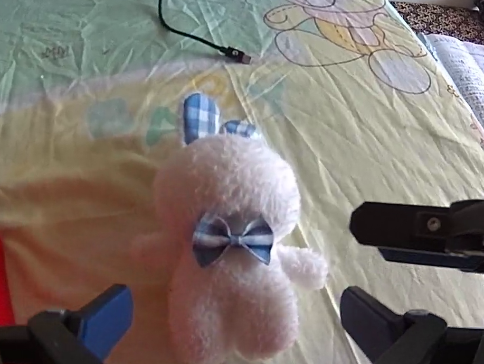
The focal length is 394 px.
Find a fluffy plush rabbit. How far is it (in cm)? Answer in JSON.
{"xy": [234, 255], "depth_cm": 19.5}
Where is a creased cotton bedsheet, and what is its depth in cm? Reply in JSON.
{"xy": [361, 139], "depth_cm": 30.5}
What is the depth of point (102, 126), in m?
0.29
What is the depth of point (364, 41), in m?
0.38
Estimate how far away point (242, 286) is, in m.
0.19
